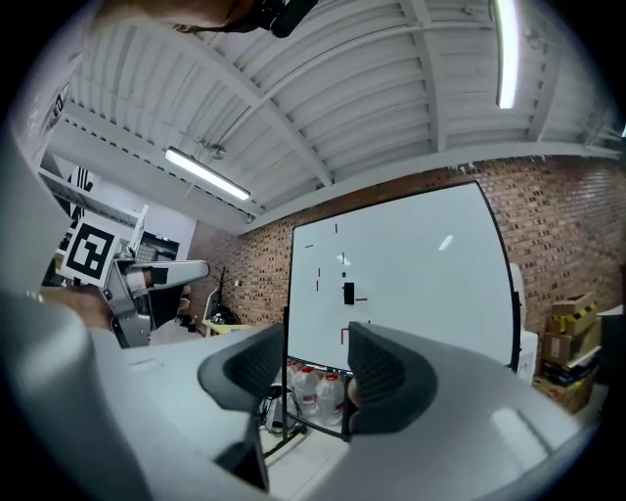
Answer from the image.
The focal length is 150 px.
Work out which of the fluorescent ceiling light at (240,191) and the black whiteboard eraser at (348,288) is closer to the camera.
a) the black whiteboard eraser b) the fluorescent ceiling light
a
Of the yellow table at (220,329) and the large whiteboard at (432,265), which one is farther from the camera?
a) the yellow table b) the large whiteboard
a
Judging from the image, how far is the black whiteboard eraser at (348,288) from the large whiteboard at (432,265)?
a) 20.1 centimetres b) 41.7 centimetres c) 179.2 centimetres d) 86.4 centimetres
b
